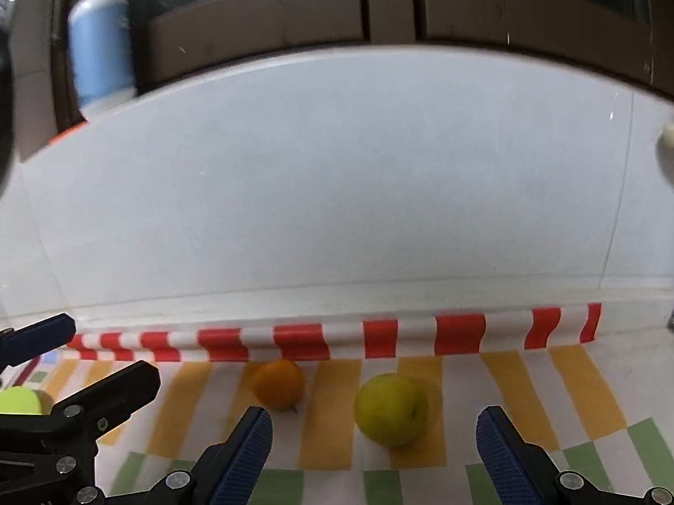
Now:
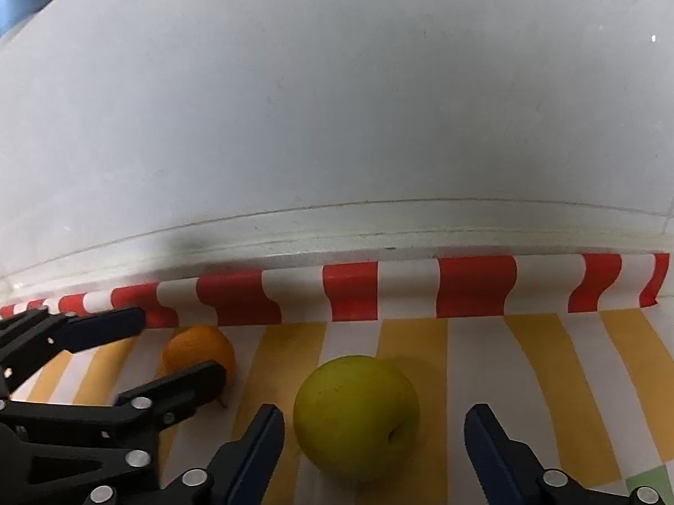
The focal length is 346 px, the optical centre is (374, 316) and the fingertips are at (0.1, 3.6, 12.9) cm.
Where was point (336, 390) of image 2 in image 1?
[381, 388]
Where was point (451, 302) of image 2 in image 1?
[444, 345]
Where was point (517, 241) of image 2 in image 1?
[487, 303]
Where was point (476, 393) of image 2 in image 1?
[462, 401]
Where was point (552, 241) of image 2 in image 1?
[512, 302]
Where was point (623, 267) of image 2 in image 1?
[562, 316]
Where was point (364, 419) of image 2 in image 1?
[398, 403]
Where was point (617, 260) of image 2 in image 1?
[557, 312]
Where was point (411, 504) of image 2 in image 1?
[424, 460]
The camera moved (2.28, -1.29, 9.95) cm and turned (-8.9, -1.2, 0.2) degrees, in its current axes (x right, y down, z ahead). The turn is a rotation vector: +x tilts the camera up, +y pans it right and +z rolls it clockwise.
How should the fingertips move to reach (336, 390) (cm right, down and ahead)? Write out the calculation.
Match in image 1: (381, 388)
Lens distortion: small
Corrected for the turn = (381, 388) rotated by (8.9, 1.2, -0.2) degrees = (388, 333)
Shift in y = 333 - 390 = -57 px
Pixels from centre = 333 - 316 = 17 px
Depth = (focal length * move down - pixels from centre * move ahead) / shift = (346 * (-1.29) - 17 * 9.95) / (-57) = (-446.34 - 169.15) / (-57) = -615.49 / (-57) = 10.8 cm
Right of the camera = (x - centre x) * depth / focal length = (336 - 374) * 10.8 / 346 = -1.2 cm
Down from the camera = (y - centre y) * depth / focal length = (390 - 316) * 10.8 / 346 = 2.3 cm
From the fingertips = (right, down, depth) - fingertips = (-1.2, 2.3, 10.8) - (0.1, 3.6, 12.9) = (-1.3, -1.3, -2.1) cm
Is that point where the fingertips would close? maybe
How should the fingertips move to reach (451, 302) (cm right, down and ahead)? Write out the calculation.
Match in image 1: (444, 345)
Lens distortion: too large to triangulate
Depth by eye ~ 19.1 cm
Right of the camera ~ 4.4 cm
Down from the camera ~ -0.8 cm
From the fingertips = (right, down, depth) - fingertips = (4.4, -0.8, 19.1) - (0.1, 3.6, 12.9) = (4.3, -4.4, 6.2) cm
Is that point where the fingertips would close? no
